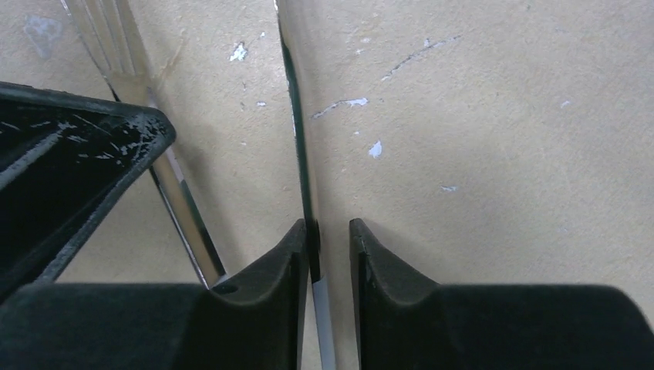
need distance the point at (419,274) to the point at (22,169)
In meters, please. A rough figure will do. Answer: 0.11 m
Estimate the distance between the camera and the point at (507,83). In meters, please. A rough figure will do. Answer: 0.14 m
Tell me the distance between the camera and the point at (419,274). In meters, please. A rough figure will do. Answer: 0.09 m
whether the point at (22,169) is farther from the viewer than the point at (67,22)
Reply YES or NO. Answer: NO
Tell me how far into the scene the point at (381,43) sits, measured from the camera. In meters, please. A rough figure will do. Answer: 0.14 m
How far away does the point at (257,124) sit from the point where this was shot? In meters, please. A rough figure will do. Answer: 0.15 m
